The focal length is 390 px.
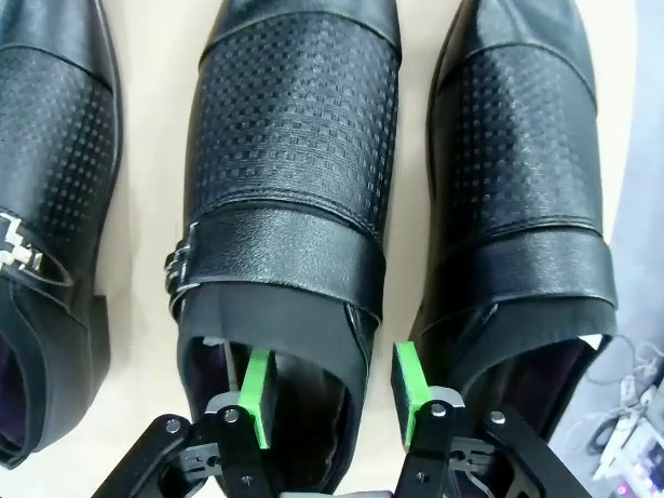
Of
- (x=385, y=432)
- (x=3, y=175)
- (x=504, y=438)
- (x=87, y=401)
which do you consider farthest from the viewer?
(x=385, y=432)

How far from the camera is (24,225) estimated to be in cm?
12.6

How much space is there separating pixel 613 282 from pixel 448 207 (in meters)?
0.073

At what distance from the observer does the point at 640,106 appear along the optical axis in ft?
3.305

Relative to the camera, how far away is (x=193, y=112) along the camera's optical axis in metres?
0.144

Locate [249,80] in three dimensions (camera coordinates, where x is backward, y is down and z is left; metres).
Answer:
(-0.129, -0.060, 0.029)

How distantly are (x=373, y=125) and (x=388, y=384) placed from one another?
161mm

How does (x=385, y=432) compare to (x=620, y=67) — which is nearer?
(x=620, y=67)

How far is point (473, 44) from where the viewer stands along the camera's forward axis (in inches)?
5.57

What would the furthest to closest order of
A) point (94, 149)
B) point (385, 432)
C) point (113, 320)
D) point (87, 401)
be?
1. point (385, 432)
2. point (113, 320)
3. point (87, 401)
4. point (94, 149)

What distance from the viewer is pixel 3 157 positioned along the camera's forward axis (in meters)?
0.120

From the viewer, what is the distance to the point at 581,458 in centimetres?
151.4

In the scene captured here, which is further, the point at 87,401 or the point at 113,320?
the point at 113,320

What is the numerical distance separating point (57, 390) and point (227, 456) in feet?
0.433

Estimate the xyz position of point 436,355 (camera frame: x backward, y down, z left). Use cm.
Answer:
(-14.4, 4.1, -4.0)

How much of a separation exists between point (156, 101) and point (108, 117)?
2.6 cm

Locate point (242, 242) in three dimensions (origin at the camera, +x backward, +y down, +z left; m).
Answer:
(-0.111, -0.002, 0.026)

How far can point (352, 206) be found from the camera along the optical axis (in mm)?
121

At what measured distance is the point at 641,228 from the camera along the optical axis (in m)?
1.145

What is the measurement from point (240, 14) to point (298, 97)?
0.051 metres

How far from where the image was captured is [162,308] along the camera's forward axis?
21.1 cm

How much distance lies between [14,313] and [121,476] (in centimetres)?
10.0

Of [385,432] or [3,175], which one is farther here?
[385,432]
